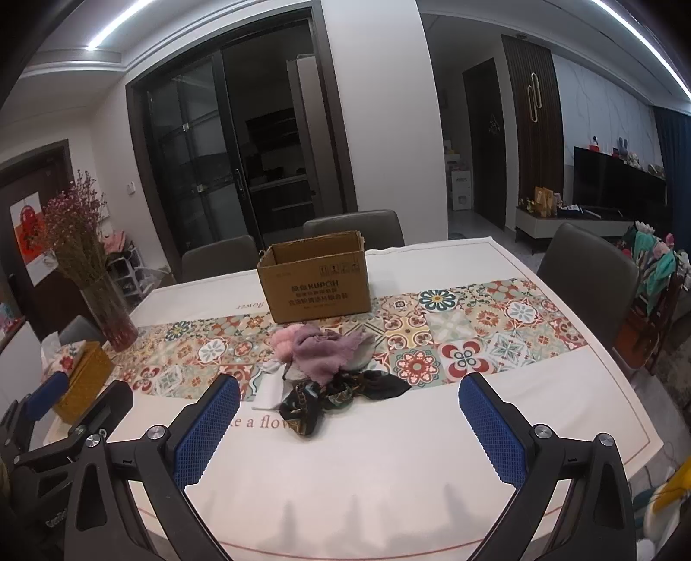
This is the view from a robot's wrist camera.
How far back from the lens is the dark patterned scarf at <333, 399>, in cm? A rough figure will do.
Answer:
The camera is 39 centimeters from the dark patterned scarf at <333, 399>.
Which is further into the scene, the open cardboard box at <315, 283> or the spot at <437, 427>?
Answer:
I think the open cardboard box at <315, 283>.
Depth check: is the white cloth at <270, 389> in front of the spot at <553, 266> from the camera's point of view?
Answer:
yep
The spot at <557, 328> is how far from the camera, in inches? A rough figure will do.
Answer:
17 inches, roughly.
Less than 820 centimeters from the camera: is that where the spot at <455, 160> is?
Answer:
yep
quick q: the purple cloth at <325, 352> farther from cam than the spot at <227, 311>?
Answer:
nope
